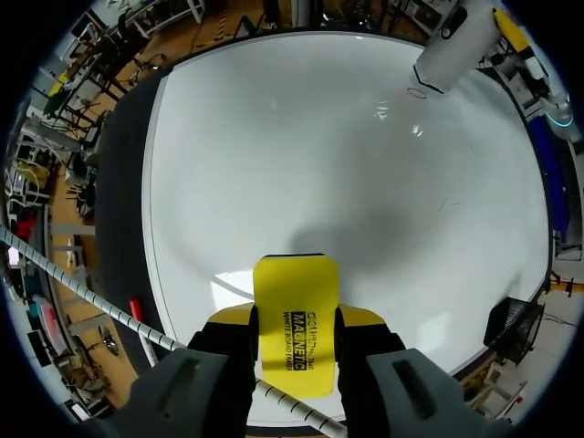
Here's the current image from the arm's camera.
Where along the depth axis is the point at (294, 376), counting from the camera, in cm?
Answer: 8.8cm
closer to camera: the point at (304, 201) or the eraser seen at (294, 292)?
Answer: the eraser seen at (294, 292)
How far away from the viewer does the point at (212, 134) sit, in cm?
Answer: 18.4cm
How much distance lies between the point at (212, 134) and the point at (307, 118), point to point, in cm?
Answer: 10.6cm
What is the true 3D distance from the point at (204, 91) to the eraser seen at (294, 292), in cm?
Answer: 26.1cm
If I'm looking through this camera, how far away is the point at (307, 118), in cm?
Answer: 18.2cm
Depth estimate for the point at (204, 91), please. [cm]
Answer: 19.0cm
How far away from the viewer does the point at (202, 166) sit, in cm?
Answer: 18.1cm
